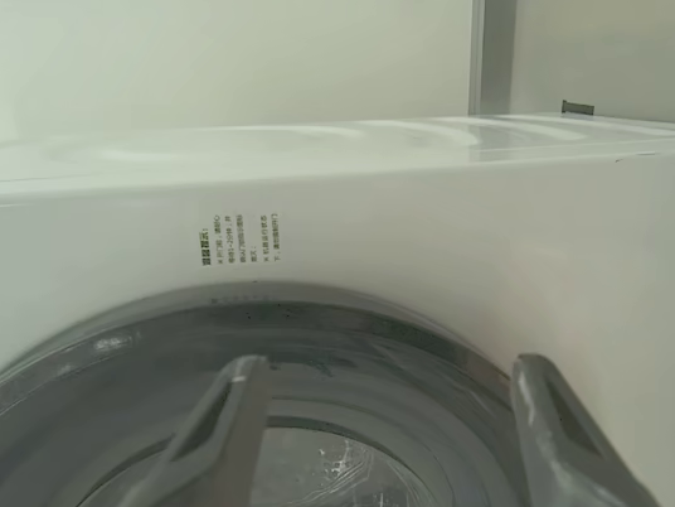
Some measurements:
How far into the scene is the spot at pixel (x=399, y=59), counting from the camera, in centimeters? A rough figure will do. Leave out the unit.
103

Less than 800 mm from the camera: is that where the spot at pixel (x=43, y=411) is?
yes

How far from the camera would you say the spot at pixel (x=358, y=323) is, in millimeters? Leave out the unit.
392

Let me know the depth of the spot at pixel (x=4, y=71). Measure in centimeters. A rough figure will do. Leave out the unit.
97

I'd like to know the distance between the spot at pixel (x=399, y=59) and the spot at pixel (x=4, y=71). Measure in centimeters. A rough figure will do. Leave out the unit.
56

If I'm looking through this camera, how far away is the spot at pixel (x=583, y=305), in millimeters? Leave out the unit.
437

